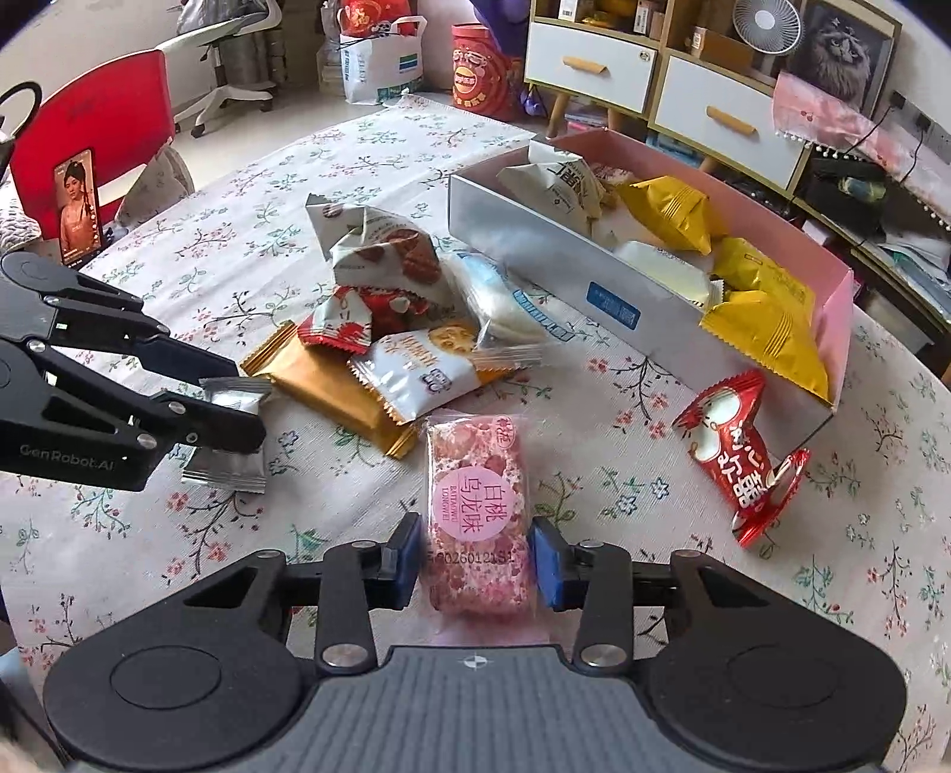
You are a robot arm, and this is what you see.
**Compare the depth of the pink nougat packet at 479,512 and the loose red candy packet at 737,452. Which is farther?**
the loose red candy packet

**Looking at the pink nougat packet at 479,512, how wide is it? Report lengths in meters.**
0.031 m

